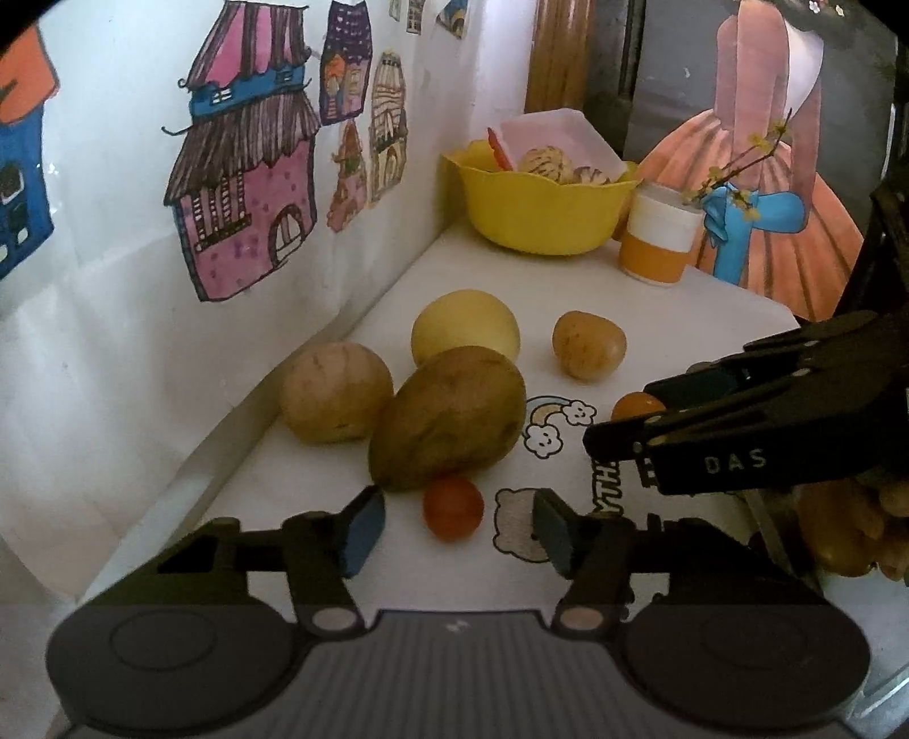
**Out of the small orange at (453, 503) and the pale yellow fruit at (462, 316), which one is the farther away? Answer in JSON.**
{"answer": "pale yellow fruit"}

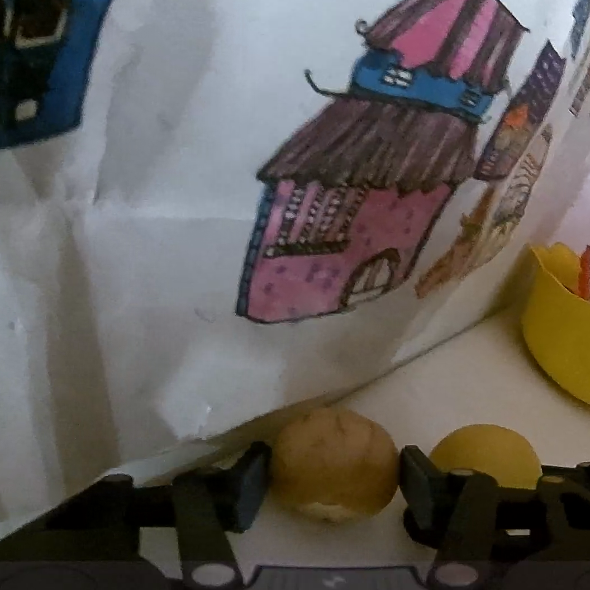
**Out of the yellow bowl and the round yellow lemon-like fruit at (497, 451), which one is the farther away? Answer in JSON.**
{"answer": "yellow bowl"}

